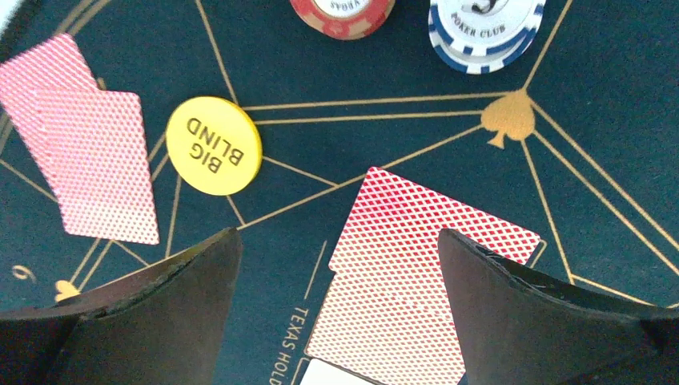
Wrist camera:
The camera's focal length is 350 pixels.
Operator: how much to nudge the hand left or right for the playing card near (93, 120)
In centimetres, please. A rough figure will do.
Robot: About 13 cm left, I think.
Operator: Forward gap along the tool axis between gripper tips and the playing card near (93, 120), in centimetres? A rough figure will do.
Robot: Still 7 cm.
